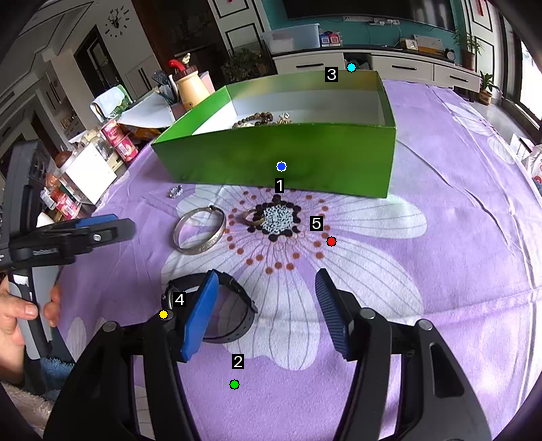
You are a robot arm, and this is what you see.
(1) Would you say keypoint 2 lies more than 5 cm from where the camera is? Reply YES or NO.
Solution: YES
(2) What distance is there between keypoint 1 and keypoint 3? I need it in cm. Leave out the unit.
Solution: 183.4
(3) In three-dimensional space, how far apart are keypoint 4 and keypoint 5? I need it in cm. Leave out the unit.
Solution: 13.1
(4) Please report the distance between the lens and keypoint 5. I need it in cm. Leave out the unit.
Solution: 16.2
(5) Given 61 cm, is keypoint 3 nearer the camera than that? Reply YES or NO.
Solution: NO
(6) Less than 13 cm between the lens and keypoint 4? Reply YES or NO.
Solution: YES
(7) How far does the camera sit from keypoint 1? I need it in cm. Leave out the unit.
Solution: 18.9
